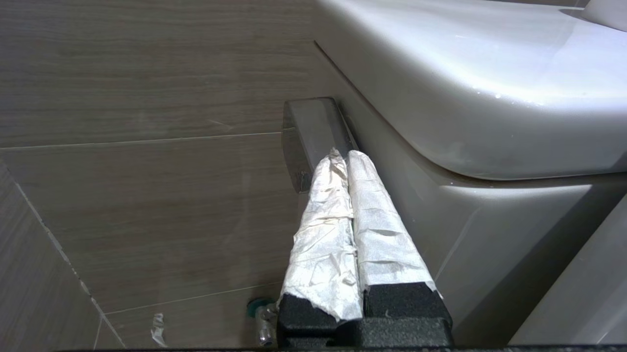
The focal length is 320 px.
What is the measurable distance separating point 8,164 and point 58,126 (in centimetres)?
6.2

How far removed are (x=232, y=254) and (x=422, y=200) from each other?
41.2cm

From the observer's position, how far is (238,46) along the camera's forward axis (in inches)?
11.61

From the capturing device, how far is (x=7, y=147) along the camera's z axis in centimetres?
28.4

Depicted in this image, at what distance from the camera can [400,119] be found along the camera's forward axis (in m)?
0.111

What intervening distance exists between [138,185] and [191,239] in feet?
0.365

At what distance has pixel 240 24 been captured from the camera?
0.284 meters

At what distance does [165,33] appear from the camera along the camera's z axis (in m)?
0.270

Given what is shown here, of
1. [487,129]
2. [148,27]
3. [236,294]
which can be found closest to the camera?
[487,129]

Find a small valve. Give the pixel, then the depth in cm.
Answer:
(259, 317), 56.0 cm

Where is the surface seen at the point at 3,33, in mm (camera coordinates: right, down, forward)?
(-233, -113, 236)

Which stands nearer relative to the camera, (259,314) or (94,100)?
(94,100)

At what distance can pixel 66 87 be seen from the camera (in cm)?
27.1

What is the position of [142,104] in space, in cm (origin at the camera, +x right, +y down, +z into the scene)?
(-16.4, -7.5, 30.0)

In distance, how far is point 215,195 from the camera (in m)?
0.395

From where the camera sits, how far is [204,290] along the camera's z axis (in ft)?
1.670

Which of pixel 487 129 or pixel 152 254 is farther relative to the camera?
pixel 152 254

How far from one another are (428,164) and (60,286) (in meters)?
0.469
